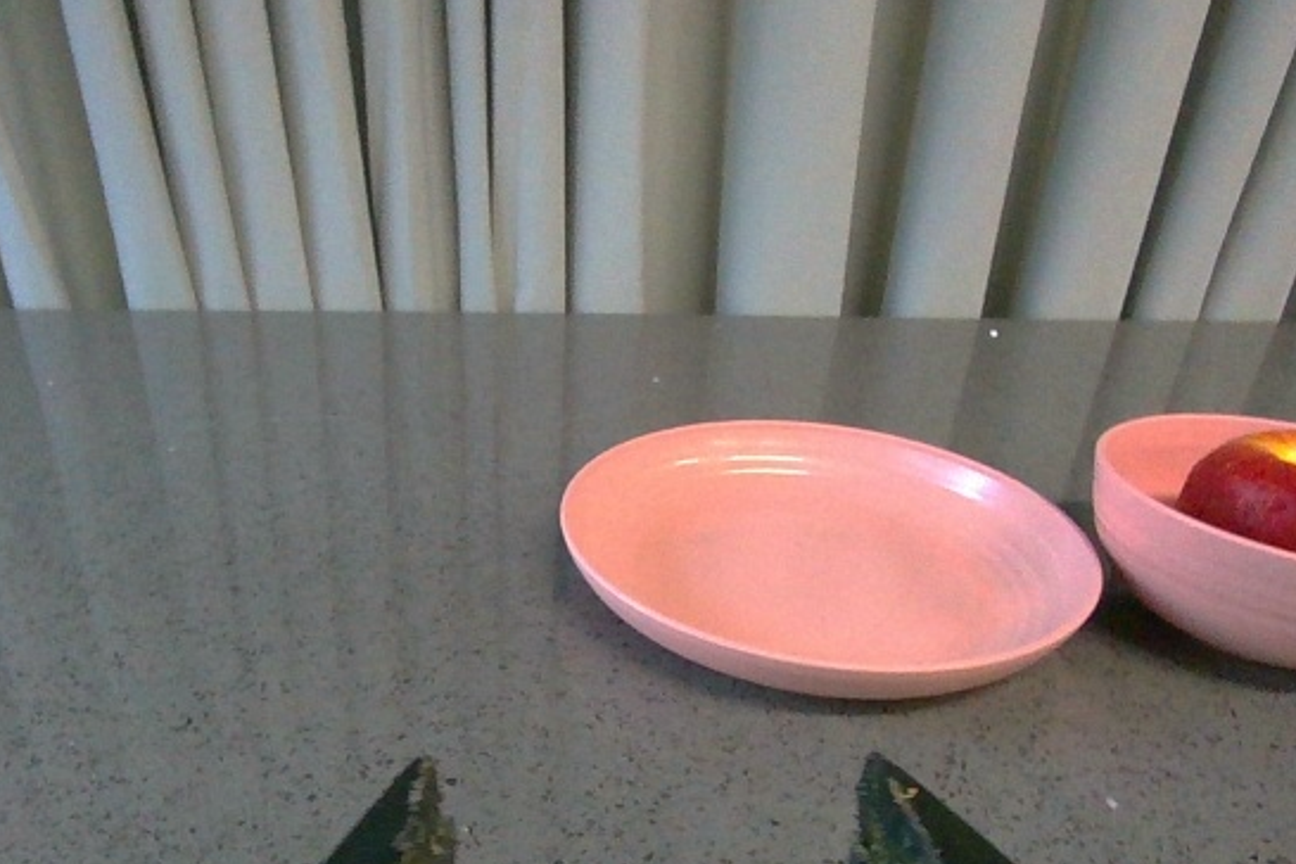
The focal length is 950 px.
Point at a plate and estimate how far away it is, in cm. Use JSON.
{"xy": [831, 556], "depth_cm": 38.2}
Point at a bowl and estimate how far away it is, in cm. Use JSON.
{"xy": [1206, 575], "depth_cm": 29.7}
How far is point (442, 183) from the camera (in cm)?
68.6
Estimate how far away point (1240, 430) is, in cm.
38.1
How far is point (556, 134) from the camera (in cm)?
66.1
